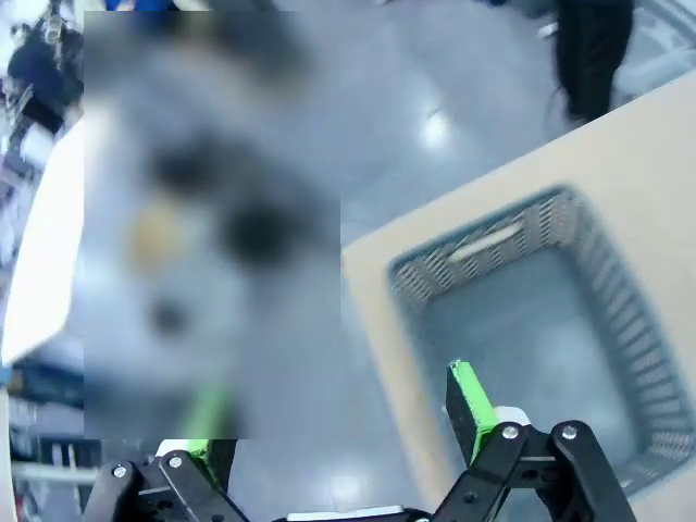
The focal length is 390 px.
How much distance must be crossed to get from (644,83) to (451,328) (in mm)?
1691

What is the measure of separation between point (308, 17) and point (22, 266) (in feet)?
8.475

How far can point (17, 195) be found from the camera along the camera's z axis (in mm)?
3142

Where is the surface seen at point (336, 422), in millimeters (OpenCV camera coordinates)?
(-39, 576, 1372)

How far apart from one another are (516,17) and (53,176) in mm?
2486

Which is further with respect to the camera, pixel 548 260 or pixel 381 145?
pixel 381 145

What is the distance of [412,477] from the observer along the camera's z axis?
1186mm

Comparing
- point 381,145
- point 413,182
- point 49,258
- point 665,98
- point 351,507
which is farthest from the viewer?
point 381,145

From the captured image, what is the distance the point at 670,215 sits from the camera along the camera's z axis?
1.267 feet

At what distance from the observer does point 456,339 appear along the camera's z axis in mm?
456

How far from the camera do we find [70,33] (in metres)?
0.602

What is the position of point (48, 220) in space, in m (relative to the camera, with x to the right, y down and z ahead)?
(-1.140, -0.174, 1.187)

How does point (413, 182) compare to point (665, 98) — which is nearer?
point (665, 98)

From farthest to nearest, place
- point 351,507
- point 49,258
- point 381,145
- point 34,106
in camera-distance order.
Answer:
point 34,106
point 381,145
point 351,507
point 49,258

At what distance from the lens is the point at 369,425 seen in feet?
4.325

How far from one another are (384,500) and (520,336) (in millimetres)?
1059

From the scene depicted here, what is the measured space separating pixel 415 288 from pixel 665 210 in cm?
35.7

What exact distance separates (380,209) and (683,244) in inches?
52.05

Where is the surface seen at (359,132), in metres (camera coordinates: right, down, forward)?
(0.060, -0.660, 1.868)

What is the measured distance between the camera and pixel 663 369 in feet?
0.870

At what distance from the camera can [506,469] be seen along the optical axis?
0.080 meters

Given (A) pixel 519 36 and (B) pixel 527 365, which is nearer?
(B) pixel 527 365

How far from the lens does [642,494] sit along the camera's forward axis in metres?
0.215
